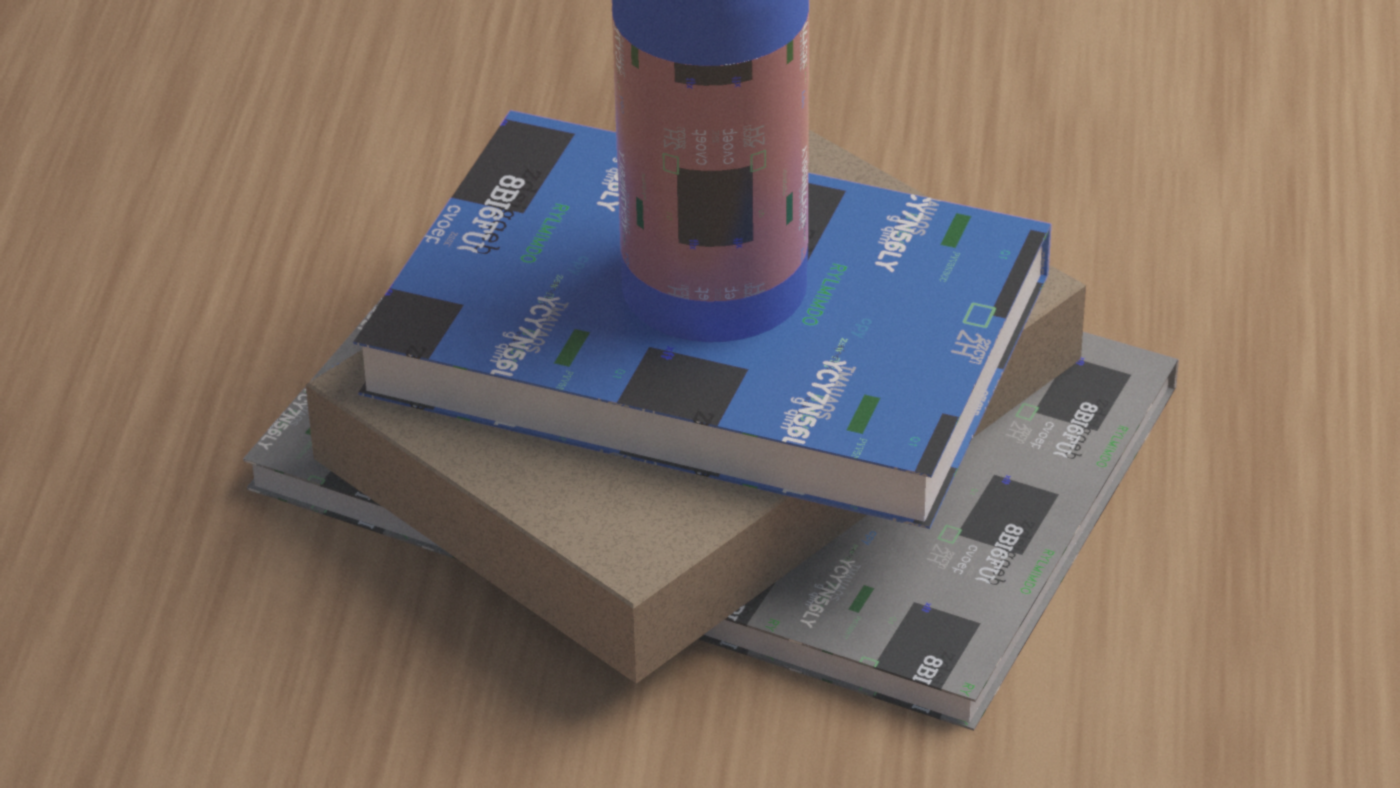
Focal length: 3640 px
For this image, determine the depth of the book near [730, 411]. No need to be exact. -> Roughly 1.00 meters.
What is the distance between the book near [730, 411] and the surface at [469, 76], measured point to point? No need to be exact. -> Looks like 0.27 meters.
From where the camera stands, is the surface at [1005, 384] or the surface at [469, 76] closer? -> I'd say the surface at [1005, 384].
